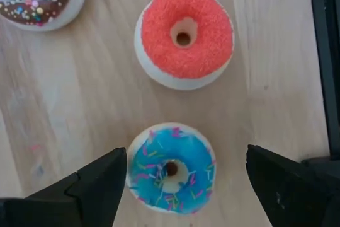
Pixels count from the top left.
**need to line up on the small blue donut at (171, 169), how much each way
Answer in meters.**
Left: 0.007 m, then down: 0.010 m.

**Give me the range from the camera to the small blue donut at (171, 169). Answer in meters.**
Around 0.110 m.

